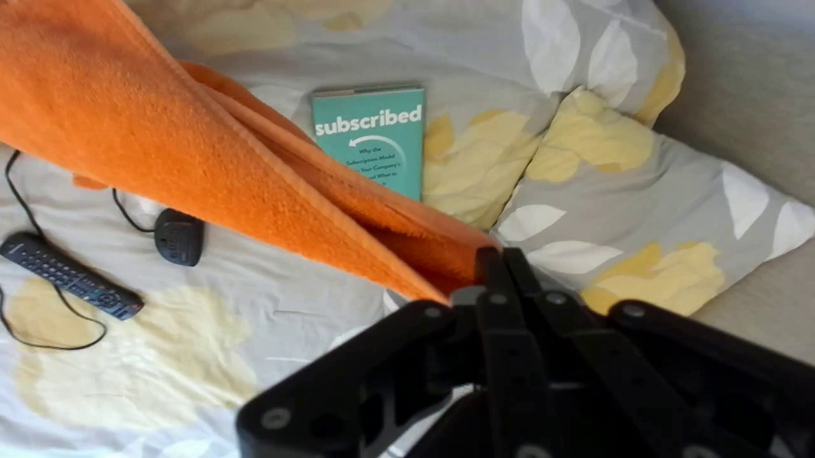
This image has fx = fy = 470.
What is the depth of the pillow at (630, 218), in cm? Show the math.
True size ~ 38.3 cm
Opposite edges: (530, 163), (740, 279)
Size in the image = sqrt((740 - 530)**2 + (279 - 163)**2) = 240 px
Depth = focal length * true size / size in the image = 470 * 38.3 / 240 = 75.0 cm
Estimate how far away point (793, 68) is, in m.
0.73
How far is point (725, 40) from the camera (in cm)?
80.9
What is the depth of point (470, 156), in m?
0.78
